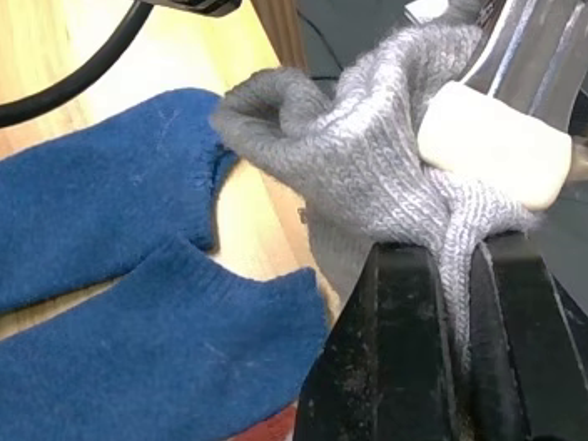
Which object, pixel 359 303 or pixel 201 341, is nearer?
pixel 359 303

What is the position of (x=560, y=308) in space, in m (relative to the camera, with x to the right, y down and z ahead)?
(0.030, 0.010, 0.070)

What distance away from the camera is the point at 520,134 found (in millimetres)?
88

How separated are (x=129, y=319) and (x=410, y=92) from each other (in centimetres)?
23.0

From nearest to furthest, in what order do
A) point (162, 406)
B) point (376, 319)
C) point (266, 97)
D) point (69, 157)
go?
point (376, 319) → point (266, 97) → point (162, 406) → point (69, 157)

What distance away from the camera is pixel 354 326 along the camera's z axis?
76 millimetres

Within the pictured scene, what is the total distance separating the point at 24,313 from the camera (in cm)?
31.1

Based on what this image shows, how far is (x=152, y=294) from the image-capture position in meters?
0.297

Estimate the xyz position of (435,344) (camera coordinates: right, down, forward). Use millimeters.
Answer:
(15, 13, 67)

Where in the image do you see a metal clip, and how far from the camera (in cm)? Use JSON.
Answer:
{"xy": [555, 116], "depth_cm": 9.2}

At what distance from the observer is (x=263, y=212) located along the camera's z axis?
31.1 centimetres

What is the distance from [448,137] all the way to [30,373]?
247 mm

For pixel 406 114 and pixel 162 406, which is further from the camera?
pixel 162 406

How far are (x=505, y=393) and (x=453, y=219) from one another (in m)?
0.028

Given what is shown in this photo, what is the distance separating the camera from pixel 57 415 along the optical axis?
0.915 feet

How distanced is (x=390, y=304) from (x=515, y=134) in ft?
0.107

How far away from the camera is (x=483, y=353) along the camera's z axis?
7.2cm

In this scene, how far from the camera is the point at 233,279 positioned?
0.958 ft
